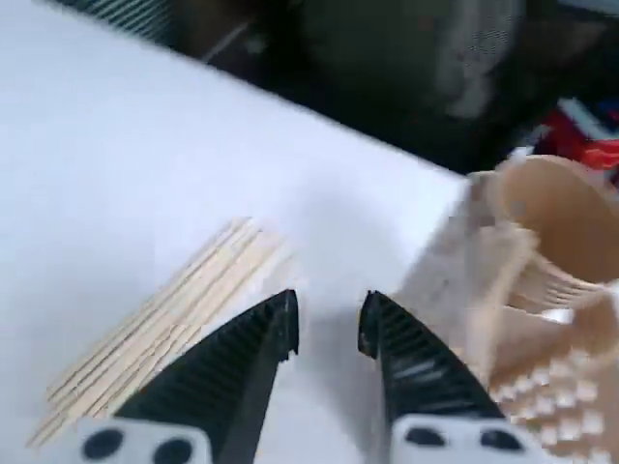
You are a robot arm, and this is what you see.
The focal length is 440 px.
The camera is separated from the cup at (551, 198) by 24.1 centimeters.
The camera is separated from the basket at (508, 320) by 23.1 centimeters.
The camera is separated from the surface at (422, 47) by 60.3 centimeters.
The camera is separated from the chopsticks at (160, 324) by 32.2 centimeters.
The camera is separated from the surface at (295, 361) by 32.5 centimeters.
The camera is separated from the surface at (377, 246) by 39.7 centimeters.
